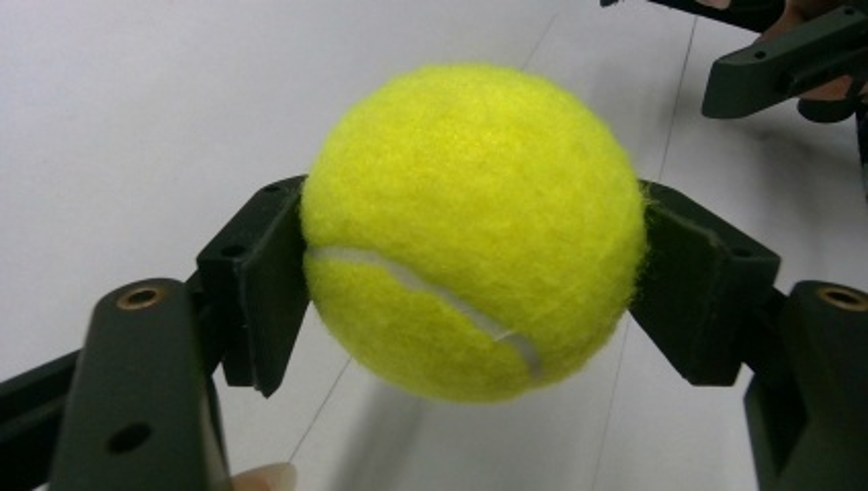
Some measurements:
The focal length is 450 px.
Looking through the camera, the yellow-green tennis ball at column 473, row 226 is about 5 centimetres away.
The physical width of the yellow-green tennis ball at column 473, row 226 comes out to 5 centimetres.
